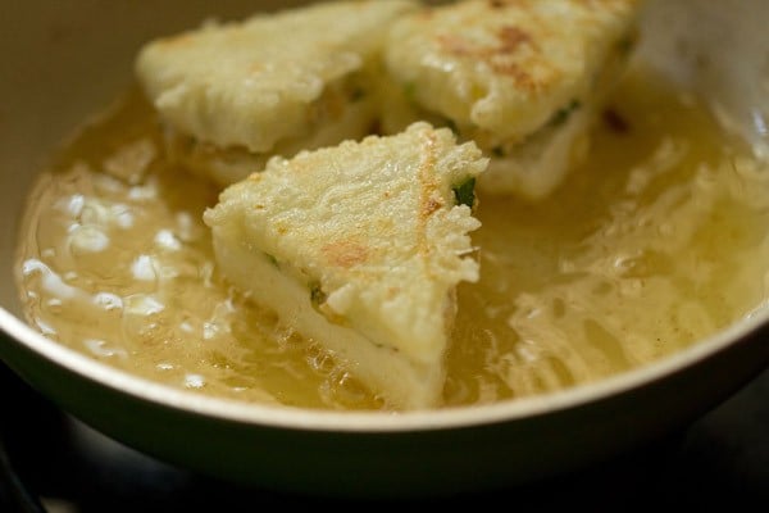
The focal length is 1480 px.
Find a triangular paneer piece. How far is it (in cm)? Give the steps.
Pixel: (360, 250)
Endpoints: (271, 160), (447, 337)
Apparent size = √((447 - 271)² + (337 - 160)²) = 250 px
True size ≈ 5.6 cm
Depth = focal length · true size / apparent size = 1480 · 5.6 / 250 = 33.2 cm
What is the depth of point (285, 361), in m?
0.341
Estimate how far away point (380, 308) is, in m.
0.308
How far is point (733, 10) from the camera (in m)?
0.437
